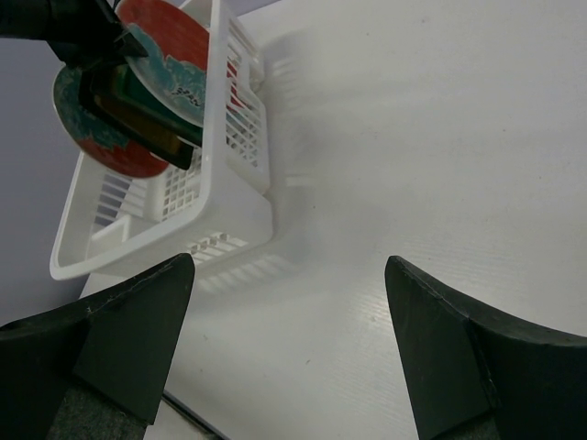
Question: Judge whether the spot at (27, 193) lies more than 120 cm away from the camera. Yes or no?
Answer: No

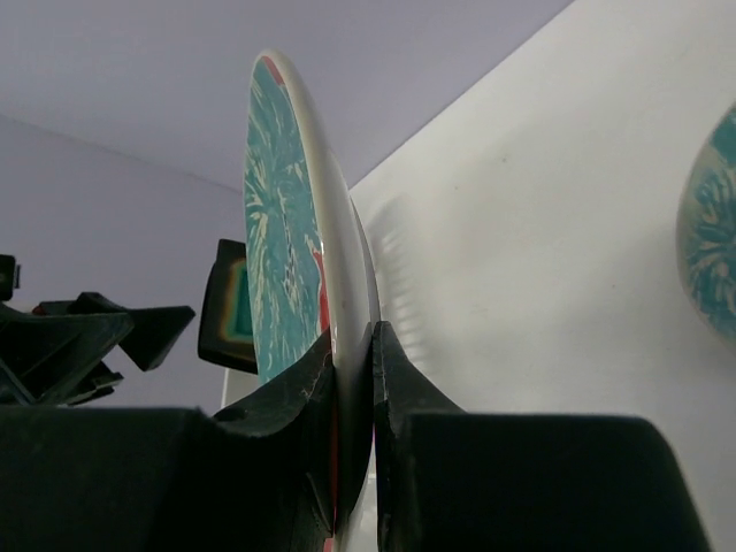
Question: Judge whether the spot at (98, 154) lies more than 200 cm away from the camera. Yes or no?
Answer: No

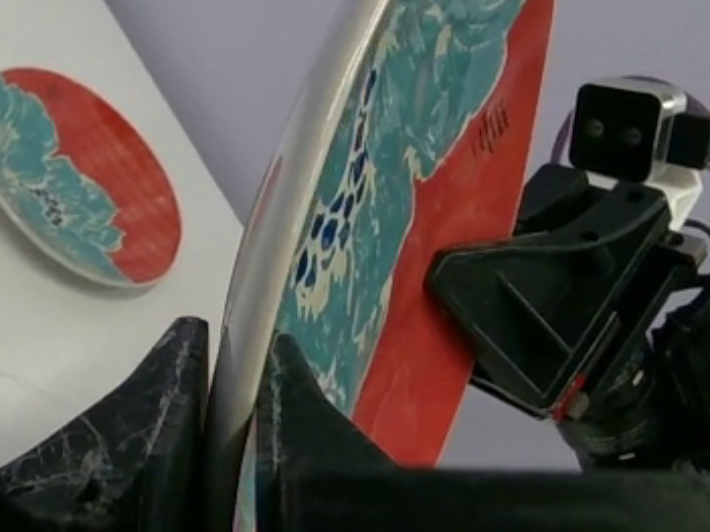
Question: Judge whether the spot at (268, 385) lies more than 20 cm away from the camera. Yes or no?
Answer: No

